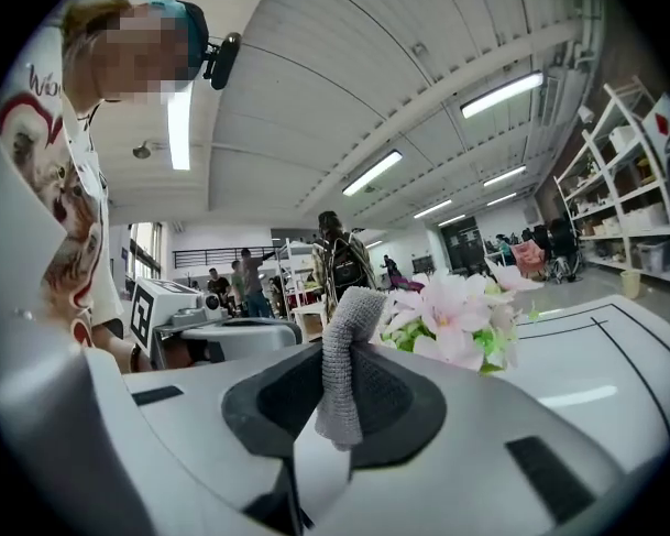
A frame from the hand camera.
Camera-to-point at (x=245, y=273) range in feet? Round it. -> It's about 9 feet away.
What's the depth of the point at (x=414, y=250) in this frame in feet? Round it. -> It's 16 feet away.
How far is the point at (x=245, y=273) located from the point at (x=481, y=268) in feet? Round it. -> Around 15 feet.
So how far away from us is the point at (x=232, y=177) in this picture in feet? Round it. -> The depth is 7 feet.
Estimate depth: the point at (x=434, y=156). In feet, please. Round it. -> Estimated at 9 feet.
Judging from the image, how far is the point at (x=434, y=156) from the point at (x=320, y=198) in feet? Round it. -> Best guess: 8 feet.
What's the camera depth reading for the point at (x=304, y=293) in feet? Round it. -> It's 10 feet away.
